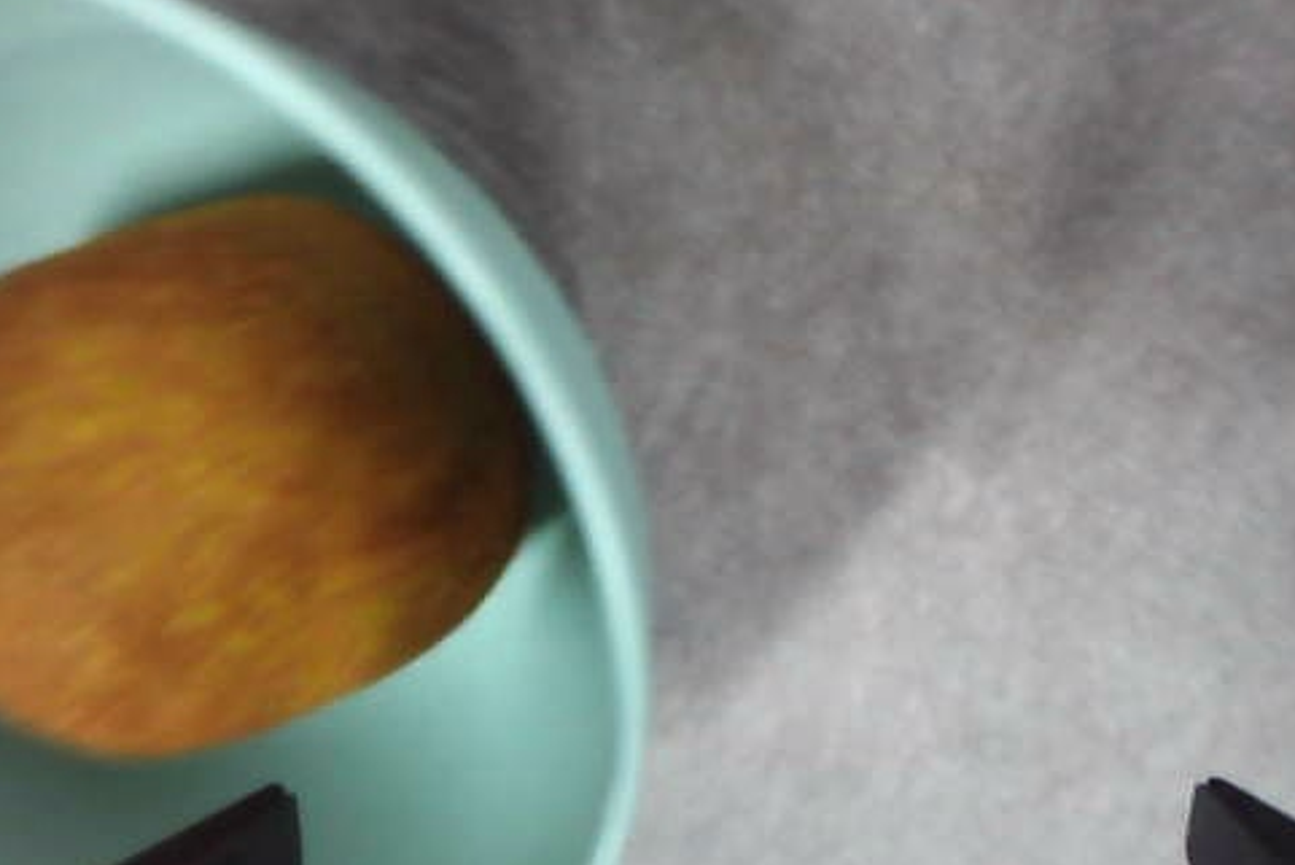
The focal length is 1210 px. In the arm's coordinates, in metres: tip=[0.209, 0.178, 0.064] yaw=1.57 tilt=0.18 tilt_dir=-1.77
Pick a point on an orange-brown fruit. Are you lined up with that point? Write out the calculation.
Orange-brown fruit: pixel (181, 467)
Where the gripper would land: (804, 644)
Gap right in the image ≈ -0.057 m
Gap up in the image ≈ 0.034 m
Image right, in the arm's axes = (cos(yaw), sin(yaw)) = (cos(1.57), sin(1.57)) = (0.001, 1.000)
Image up, in the arm's axes = (-sin(yaw), cos(yaw)) = (-1.000, 0.001)
Move = gap right × image right + gap up × image up = -0.057 × (0.001, 1.000) + 0.034 × (-1.000, 0.001) = (-0.034, -0.057) m
New position = tip + move = (0.209, 0.178) + (-0.034, -0.057) = (0.175, 0.121) m
Distance to move = √((-0.034)² + (-0.057)²) = 0.066 m
Lined up (within 0.02 m)? 0.066 ≥ 0.02, so no
